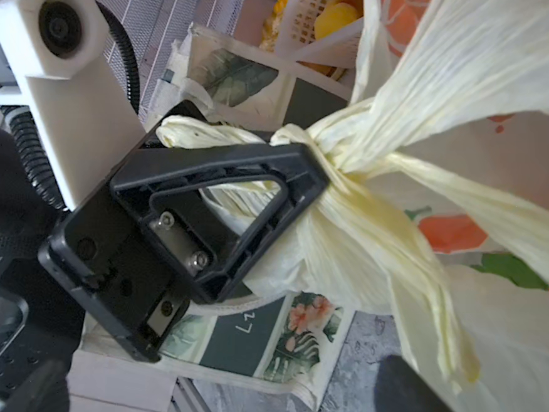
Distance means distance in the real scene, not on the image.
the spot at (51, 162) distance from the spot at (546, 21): 16.2 cm.
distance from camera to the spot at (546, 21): 9.5 cm.
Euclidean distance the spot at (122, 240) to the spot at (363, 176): 9.1 cm.
